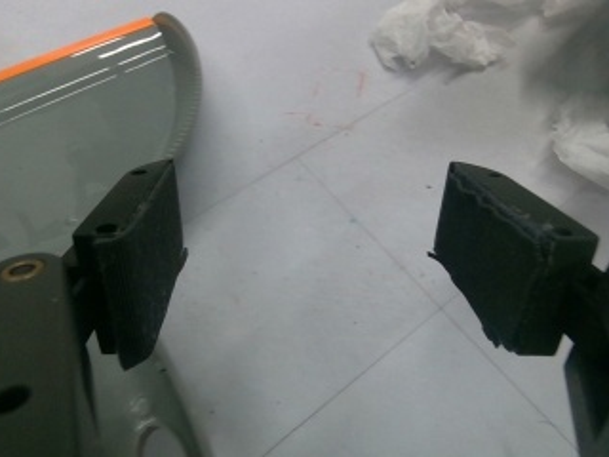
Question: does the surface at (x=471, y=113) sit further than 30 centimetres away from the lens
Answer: no

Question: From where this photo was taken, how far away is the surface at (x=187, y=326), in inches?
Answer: 6.2 inches, roughly.

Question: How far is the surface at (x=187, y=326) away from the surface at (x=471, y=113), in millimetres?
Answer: Best guess: 171 millimetres.

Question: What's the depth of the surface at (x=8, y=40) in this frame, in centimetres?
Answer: It's 23.7 centimetres away.

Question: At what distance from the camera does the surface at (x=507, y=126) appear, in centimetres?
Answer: It's roughly 20.9 centimetres from the lens.

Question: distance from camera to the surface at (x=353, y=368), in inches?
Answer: Depth: 5.9 inches.

